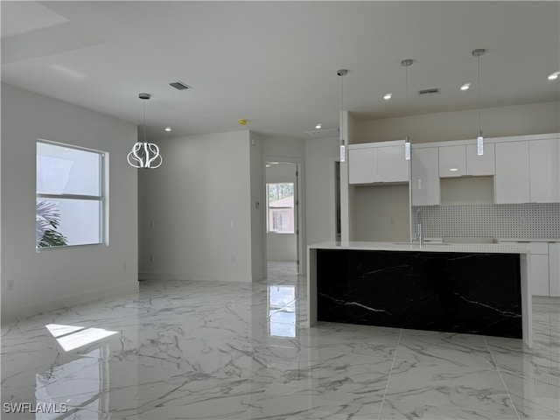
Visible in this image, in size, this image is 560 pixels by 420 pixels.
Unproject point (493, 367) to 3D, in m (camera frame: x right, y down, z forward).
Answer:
(1.66, 1.22, 2.95)

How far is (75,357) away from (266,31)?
3263 mm

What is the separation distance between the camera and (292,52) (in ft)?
12.3

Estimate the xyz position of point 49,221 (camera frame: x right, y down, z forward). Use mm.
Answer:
(-3088, 158, 5086)

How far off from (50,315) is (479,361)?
189 inches

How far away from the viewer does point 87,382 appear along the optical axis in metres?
2.73

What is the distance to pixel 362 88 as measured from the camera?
4.83 meters

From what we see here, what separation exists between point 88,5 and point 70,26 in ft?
3.02

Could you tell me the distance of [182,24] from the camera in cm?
319

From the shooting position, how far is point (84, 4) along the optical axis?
115 inches

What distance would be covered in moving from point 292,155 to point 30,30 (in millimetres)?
5021

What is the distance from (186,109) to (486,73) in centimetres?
402

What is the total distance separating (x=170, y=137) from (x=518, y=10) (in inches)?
245

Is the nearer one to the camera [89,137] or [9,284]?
[9,284]

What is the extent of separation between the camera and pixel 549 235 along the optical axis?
548 centimetres

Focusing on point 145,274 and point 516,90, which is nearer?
point 516,90

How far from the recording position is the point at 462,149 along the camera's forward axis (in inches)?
217

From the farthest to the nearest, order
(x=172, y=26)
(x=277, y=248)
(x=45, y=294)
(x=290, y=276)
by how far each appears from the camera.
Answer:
(x=277, y=248), (x=290, y=276), (x=45, y=294), (x=172, y=26)

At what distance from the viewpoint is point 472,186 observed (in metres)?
5.83

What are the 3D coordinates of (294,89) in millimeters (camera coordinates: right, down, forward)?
(185, -1546, 4879)

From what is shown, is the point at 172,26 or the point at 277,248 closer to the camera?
the point at 172,26

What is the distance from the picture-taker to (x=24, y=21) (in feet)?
11.6

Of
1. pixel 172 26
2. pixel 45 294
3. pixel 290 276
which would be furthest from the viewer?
pixel 290 276
